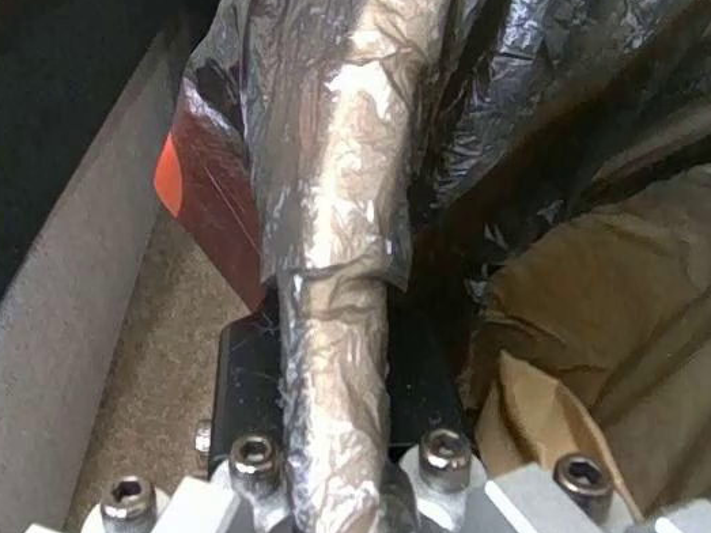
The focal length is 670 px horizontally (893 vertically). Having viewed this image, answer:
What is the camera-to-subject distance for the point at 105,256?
18.55 inches

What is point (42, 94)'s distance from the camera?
1.106 feet

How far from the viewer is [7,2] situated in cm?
29.0

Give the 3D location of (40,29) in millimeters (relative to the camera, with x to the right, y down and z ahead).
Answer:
(-163, -92, 322)

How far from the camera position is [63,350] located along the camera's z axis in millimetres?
422

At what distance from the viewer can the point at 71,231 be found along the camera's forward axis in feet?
1.37

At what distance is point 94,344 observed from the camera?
46.7 cm

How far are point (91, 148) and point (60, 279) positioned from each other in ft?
0.23

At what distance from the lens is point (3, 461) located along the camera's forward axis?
1.194 ft

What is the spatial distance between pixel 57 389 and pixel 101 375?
0.06 metres

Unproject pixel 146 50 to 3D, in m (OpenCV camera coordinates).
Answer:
(-0.149, -0.115, 0.455)

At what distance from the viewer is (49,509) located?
433mm

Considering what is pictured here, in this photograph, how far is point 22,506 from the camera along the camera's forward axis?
39.5 cm

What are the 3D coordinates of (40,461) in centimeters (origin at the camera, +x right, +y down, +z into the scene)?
(-20.5, 9.6, 41.0)
